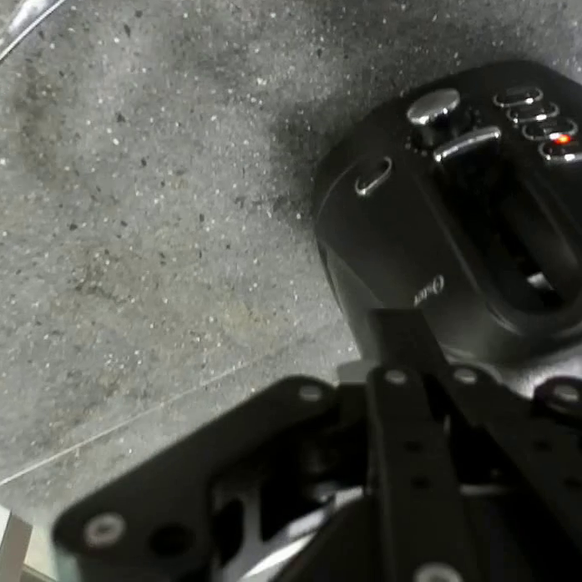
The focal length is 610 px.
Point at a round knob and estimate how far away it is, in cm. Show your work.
Position in the image: (434, 106)
Edges: (412, 126), (456, 110)
Size in pixels = √((456 − 412)² + (126 − 110)²) = 47 px
Physical size ≈ 2.0 cm
Distance from the camera = focal length × physical size ÷ size in pixels = 610 × 2.0 ÷ 47 = 26.0 cm
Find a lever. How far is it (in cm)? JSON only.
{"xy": [466, 144], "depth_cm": 26.7}
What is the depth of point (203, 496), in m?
0.09
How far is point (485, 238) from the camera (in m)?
0.24
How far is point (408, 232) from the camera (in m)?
0.26
